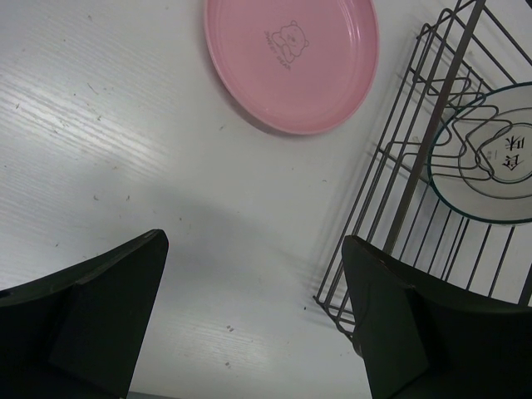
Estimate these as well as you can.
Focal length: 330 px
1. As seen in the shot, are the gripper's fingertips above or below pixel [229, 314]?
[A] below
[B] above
B
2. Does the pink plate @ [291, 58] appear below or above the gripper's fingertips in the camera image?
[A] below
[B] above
B
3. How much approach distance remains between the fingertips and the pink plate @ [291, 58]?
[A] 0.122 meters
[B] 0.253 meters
B
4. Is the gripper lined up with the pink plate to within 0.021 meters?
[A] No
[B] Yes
A
